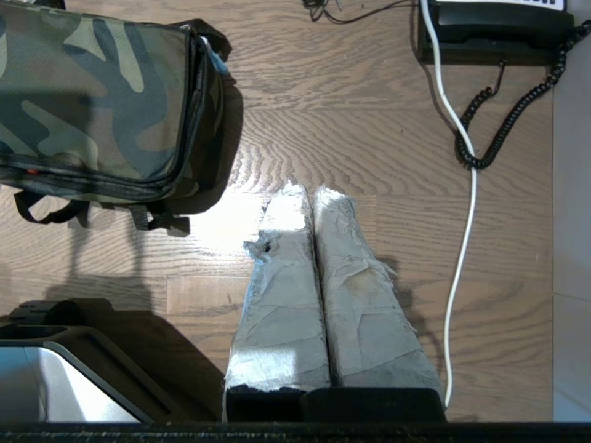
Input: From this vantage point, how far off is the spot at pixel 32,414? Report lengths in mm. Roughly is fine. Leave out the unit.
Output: 362
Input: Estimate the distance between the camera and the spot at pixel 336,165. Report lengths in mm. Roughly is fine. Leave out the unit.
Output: 641
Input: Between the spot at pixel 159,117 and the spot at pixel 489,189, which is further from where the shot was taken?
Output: spot at pixel 489,189
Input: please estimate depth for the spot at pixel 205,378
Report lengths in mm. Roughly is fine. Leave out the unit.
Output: 619
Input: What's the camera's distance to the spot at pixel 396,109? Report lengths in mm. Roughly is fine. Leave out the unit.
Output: 647
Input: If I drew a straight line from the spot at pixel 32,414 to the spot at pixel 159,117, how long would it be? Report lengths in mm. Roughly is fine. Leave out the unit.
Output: 336
